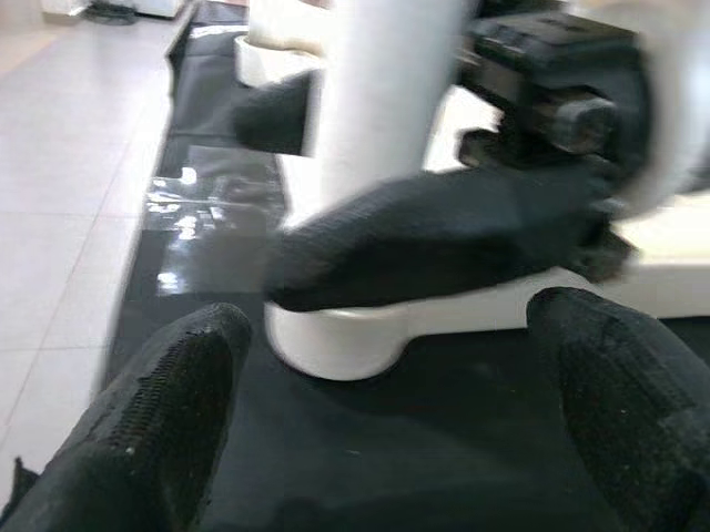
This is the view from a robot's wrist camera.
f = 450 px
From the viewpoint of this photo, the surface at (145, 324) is 16.6 centimetres away.
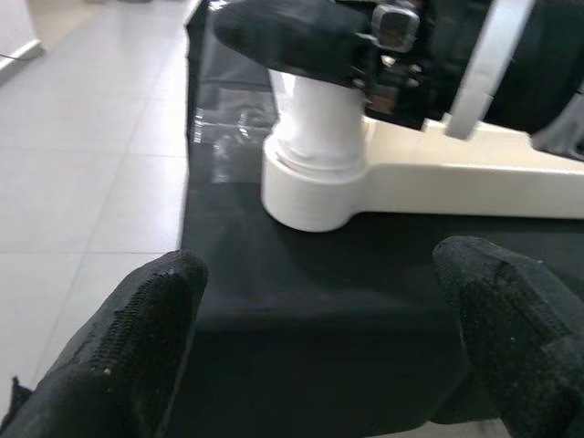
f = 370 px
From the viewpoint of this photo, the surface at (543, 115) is 12.4 centimetres away.
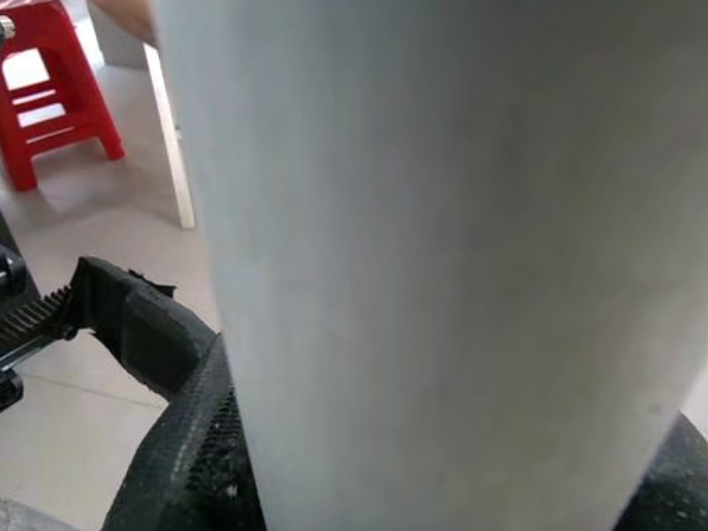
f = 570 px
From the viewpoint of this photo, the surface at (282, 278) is 5.3 centimetres away.
